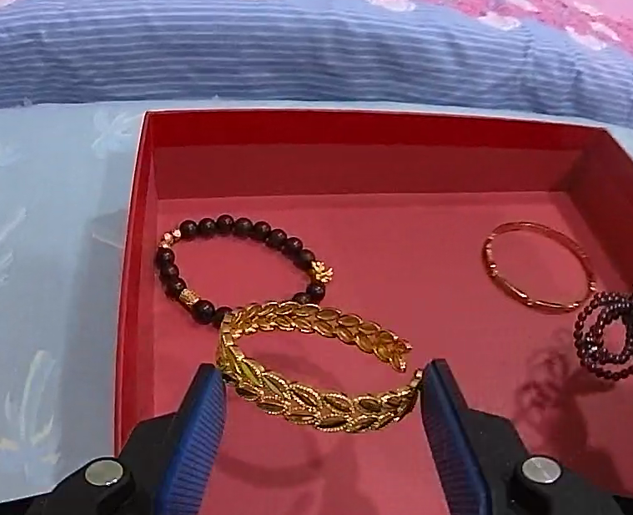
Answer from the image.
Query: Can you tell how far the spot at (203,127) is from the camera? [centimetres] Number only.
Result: 20.4
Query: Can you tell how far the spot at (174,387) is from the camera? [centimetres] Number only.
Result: 17.2
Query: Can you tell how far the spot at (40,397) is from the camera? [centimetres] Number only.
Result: 16.1
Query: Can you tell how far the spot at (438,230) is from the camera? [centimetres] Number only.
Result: 24.0
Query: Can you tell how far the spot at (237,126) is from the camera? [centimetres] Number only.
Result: 20.7
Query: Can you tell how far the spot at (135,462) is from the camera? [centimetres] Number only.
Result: 8.3
